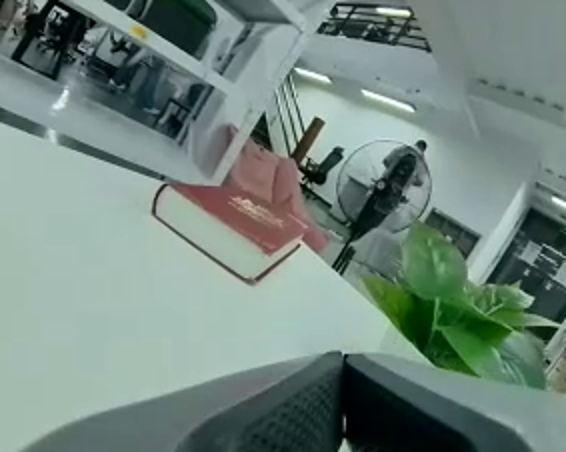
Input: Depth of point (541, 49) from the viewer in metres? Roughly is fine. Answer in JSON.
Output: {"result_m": 1.7}
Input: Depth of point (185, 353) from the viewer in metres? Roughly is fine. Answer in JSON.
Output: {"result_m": 0.2}
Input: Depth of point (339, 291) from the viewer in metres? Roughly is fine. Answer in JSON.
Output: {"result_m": 0.5}
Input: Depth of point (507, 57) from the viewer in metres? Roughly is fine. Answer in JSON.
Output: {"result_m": 2.2}
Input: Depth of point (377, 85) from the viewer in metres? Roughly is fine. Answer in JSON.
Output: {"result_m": 4.4}
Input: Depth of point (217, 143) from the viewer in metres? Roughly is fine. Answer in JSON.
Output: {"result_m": 1.7}
